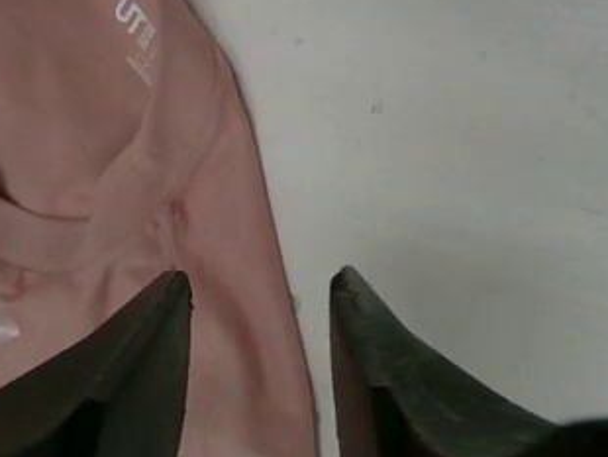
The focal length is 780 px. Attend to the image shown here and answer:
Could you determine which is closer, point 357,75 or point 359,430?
point 359,430

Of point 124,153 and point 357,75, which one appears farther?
point 124,153

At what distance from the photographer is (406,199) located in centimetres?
25.0

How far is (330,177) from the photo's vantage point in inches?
10.33

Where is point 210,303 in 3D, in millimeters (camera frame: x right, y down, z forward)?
(-36, 28, 296)

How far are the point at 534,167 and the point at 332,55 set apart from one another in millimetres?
73

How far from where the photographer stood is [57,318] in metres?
0.311

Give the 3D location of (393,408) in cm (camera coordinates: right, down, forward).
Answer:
(0.9, 1.9, 8.4)

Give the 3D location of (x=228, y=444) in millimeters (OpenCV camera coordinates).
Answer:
(-29, 82, 299)

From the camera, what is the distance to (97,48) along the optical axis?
0.963 ft

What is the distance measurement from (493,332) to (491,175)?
0.051 m

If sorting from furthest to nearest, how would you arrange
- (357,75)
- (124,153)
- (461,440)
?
(124,153)
(357,75)
(461,440)

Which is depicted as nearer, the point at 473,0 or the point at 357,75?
the point at 473,0

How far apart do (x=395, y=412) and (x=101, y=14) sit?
9.79 inches

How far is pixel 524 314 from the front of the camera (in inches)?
9.49

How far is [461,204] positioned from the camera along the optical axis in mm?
241

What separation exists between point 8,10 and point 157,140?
2.98 inches

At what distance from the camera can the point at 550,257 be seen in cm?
23.1

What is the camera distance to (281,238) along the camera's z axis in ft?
0.925

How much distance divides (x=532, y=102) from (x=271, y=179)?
0.097 m

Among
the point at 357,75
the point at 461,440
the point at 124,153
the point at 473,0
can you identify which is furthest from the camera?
the point at 124,153

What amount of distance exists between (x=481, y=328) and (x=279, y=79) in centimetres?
10.5

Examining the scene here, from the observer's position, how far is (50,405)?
0.279ft
